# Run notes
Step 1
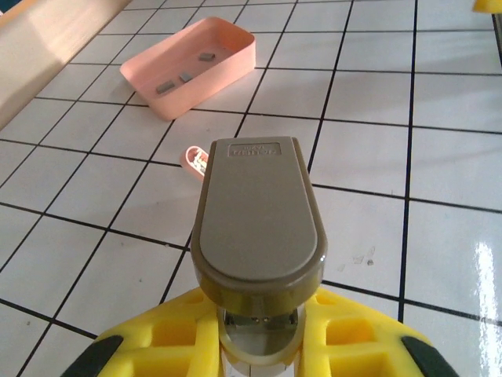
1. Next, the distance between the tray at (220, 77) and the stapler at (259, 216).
40.0 centimetres
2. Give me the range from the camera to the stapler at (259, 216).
7.1 centimetres
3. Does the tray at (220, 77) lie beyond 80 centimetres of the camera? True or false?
false
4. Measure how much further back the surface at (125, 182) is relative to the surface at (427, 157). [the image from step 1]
6.0 centimetres
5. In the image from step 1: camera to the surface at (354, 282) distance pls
26.4 centimetres
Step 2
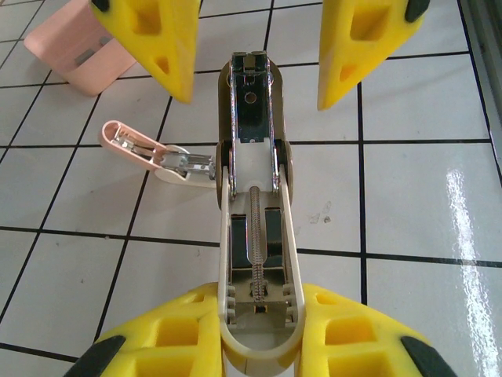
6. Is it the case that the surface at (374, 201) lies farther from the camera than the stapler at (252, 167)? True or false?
true
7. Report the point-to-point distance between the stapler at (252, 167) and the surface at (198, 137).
21.2 centimetres
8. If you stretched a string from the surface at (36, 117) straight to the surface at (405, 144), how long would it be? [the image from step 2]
42.1 centimetres
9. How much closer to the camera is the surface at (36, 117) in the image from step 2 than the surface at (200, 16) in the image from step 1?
22.1 centimetres
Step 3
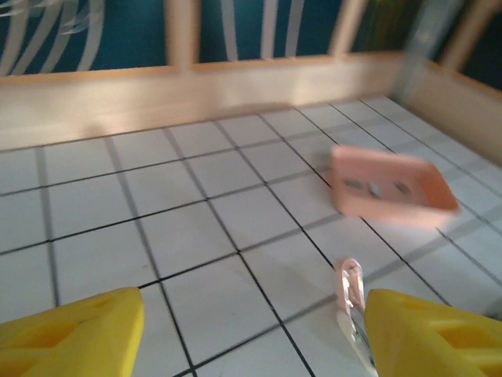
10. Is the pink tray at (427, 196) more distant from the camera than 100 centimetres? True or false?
false
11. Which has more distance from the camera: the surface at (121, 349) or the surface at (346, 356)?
the surface at (346, 356)
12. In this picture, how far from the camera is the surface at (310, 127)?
64.7 centimetres
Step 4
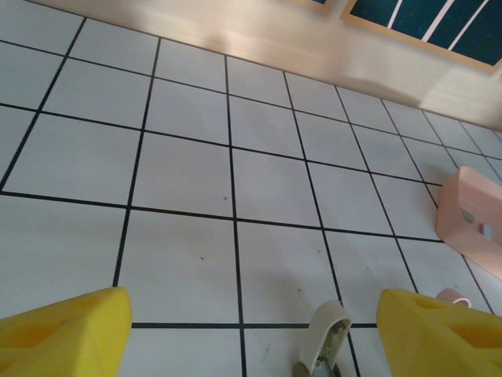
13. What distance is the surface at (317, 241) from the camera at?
32.6 centimetres
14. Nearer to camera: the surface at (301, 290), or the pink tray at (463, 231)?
the surface at (301, 290)
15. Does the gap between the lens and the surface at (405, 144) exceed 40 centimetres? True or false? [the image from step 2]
false
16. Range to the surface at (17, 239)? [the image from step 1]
35.9 centimetres
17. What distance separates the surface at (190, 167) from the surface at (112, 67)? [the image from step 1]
37.6 centimetres
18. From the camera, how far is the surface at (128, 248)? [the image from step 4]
25.6 centimetres
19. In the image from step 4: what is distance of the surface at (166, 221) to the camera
28.2 centimetres
